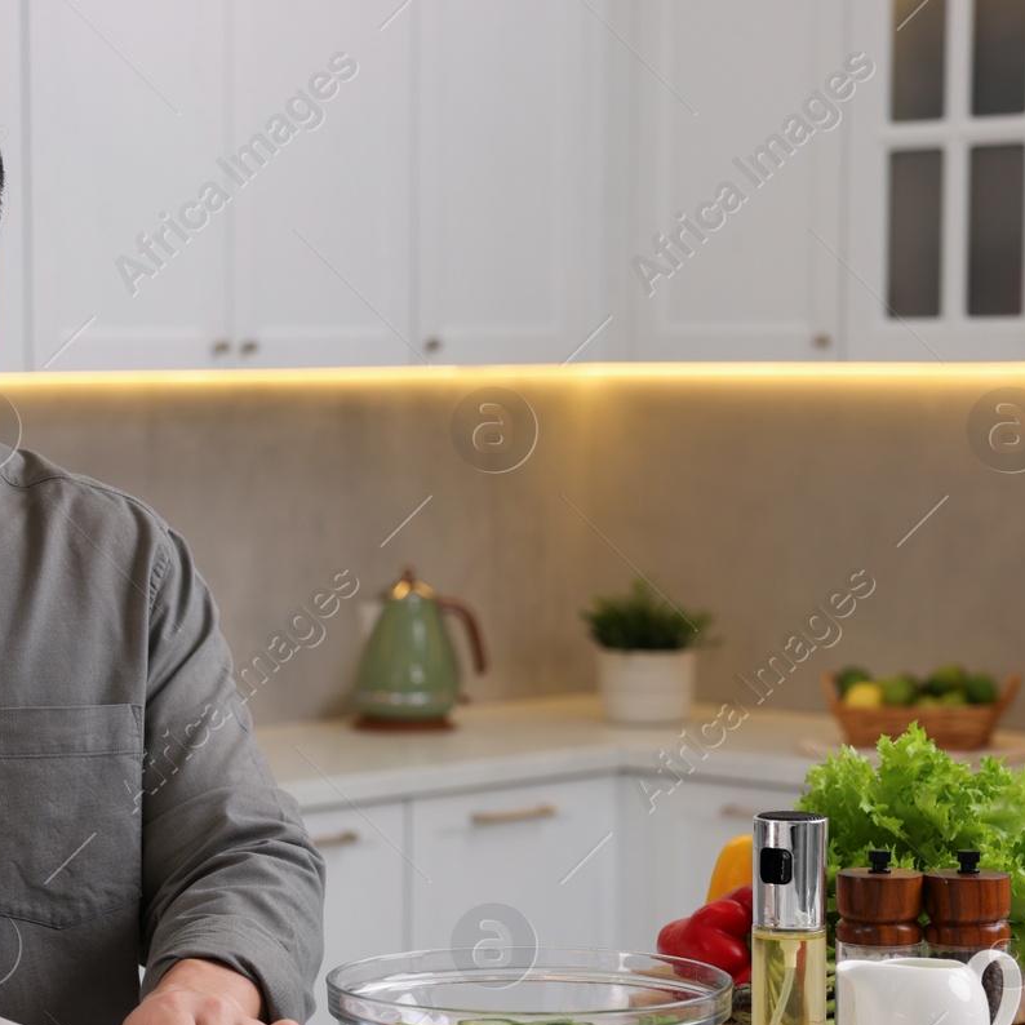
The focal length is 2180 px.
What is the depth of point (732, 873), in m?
1.803
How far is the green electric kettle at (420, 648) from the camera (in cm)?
390.6
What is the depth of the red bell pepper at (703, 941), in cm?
165.8
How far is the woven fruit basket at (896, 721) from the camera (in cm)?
357.8
